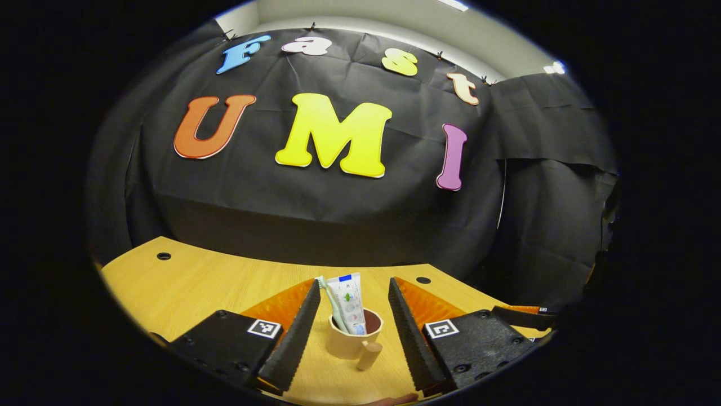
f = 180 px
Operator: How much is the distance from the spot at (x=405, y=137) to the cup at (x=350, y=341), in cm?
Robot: Approx. 67.3 cm.
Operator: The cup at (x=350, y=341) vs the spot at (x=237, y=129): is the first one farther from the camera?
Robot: No.
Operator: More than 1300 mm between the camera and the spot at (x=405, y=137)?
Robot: No.
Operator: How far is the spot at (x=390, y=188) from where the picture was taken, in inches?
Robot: Approx. 22.6 in.
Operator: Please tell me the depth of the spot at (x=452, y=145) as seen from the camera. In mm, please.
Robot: Approx. 615 mm.
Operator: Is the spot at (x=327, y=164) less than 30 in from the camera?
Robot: Yes.
